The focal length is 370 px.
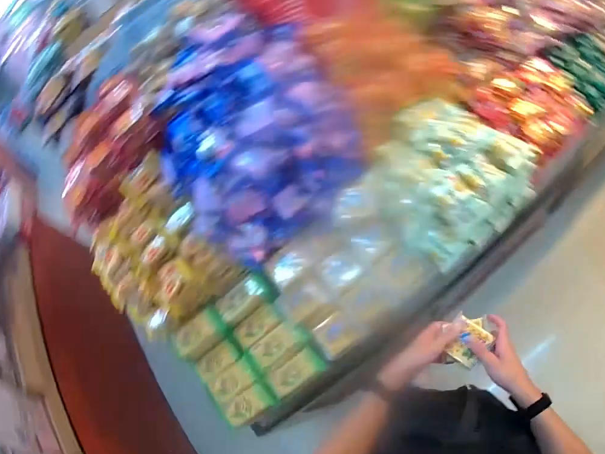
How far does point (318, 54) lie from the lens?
66.2 centimetres

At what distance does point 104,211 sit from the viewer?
0.73 m

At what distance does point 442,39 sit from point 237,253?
68.5cm

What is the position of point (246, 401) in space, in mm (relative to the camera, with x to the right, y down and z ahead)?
(-136, 373, 739)

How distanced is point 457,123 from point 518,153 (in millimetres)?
137

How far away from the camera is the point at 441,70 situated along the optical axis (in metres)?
0.77

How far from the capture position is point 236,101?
62.8 cm

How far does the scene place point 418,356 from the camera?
1.782 ft

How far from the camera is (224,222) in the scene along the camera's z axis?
0.71m

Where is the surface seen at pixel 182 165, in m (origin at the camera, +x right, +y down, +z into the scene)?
(-0.228, -0.109, 0.668)

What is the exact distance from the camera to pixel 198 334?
2.442 feet

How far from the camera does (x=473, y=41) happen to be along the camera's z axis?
2.552 feet

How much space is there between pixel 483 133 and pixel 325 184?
0.33 m

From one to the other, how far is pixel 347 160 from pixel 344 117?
83mm

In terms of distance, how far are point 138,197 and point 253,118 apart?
12.10 inches

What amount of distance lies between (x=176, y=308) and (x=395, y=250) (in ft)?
1.51

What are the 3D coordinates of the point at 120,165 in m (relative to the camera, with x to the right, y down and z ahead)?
(-0.388, -0.118, 0.706)

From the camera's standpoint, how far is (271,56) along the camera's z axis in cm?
64.4
